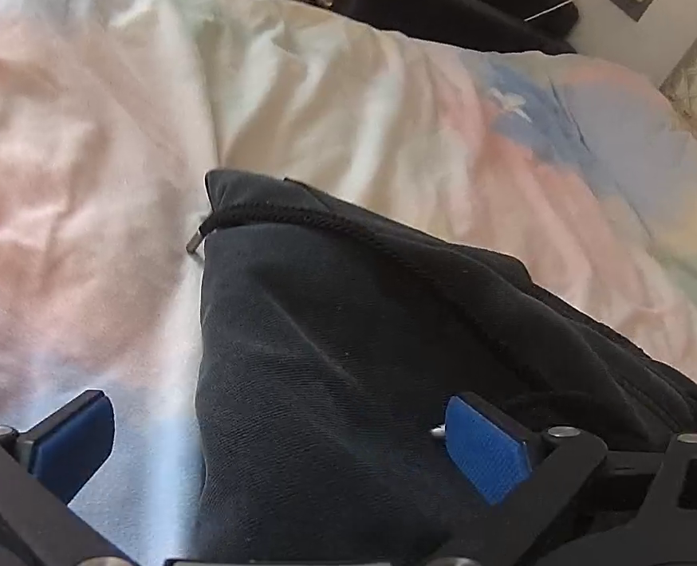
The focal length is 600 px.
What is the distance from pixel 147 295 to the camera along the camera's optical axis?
0.286m

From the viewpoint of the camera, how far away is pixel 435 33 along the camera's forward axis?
106.3 centimetres

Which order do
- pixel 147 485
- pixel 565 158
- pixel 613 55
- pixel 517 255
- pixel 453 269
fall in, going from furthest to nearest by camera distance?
pixel 613 55 → pixel 565 158 → pixel 517 255 → pixel 453 269 → pixel 147 485

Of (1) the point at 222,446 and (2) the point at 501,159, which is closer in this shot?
(1) the point at 222,446

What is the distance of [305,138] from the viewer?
1.499 feet

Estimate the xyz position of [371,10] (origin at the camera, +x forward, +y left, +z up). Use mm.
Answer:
(996, -50, 489)

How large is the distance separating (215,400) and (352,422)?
53 mm

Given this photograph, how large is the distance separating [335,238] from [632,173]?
69.5 cm

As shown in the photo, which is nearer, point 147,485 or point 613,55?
point 147,485

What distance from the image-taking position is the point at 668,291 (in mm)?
637

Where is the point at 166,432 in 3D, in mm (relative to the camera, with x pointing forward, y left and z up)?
(241, 77, -65)

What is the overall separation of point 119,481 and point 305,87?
14.98 inches

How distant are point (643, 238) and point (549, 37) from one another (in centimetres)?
75.8

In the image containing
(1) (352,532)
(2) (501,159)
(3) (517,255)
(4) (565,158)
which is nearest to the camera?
(1) (352,532)

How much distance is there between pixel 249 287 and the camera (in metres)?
0.259

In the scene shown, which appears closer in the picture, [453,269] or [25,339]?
[25,339]

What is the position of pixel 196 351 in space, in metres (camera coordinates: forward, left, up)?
(0.276, 0.072, -0.033)

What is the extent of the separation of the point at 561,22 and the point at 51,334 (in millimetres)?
1534

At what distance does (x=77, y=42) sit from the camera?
36.9cm

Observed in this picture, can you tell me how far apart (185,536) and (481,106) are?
597mm

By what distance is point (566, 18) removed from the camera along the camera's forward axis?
1.408 meters

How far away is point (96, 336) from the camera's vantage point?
26.0cm

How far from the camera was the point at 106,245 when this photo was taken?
0.963ft
